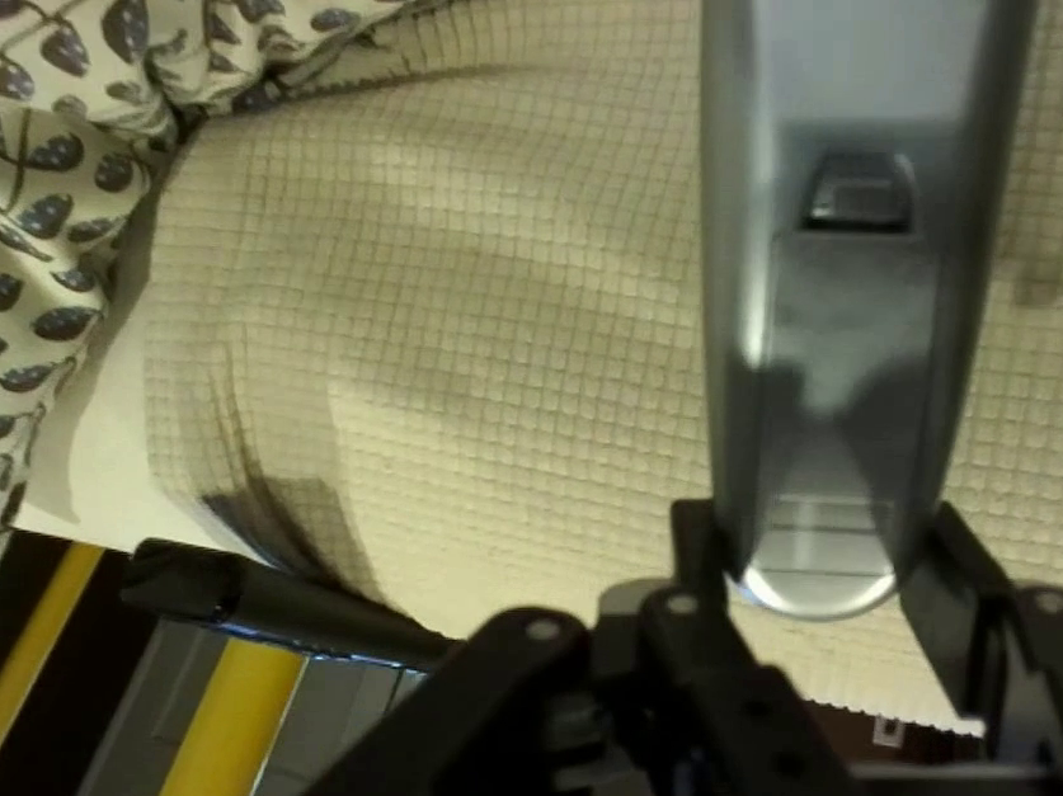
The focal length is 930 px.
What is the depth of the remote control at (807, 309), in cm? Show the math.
Actual size: about 3.7 cm
Edges: (705, 309), (982, 309)
Size in pixels = 982 - 705 = 277 px
Depth = focal length * actual size / size in pixels = 930 * 3.7 / 277 = 12.4 cm
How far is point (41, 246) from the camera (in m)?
0.297
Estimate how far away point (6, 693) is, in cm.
198.4
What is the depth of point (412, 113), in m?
0.313
